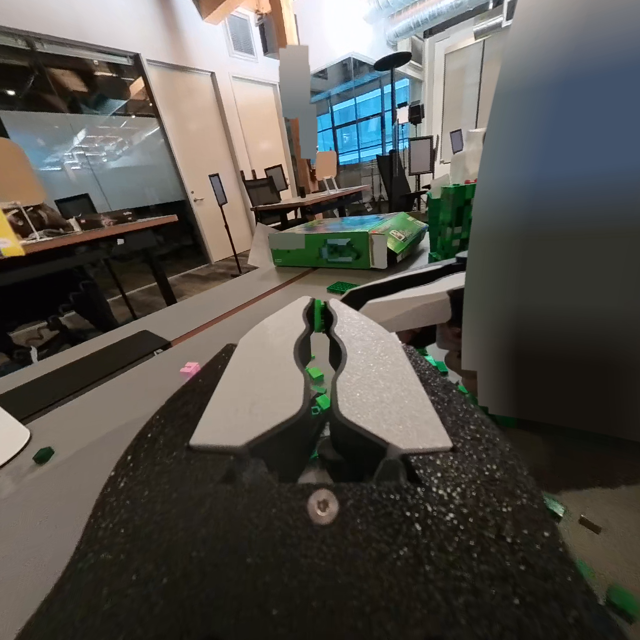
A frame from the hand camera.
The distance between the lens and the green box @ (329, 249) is 1.9 ft.
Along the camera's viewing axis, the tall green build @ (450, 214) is 1.1 ft out.
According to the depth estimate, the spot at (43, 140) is 8.5 ft from the camera.
